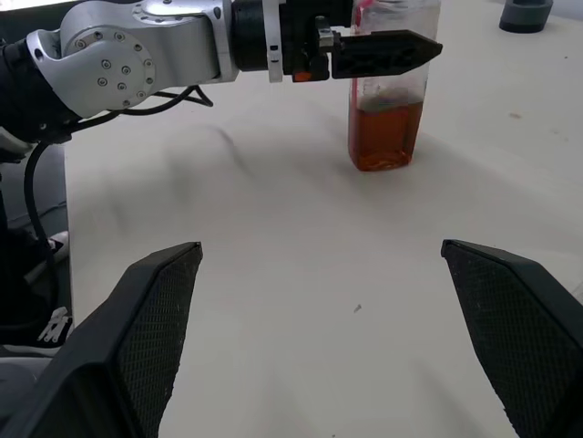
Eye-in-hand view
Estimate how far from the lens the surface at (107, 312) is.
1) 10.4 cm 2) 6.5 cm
2)

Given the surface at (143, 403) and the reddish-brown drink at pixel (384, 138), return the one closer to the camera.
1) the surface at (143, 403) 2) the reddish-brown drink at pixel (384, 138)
1)

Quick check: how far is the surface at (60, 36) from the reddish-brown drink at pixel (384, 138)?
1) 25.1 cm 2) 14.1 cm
1)

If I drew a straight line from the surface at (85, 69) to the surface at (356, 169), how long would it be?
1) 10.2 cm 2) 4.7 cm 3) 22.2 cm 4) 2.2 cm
3)

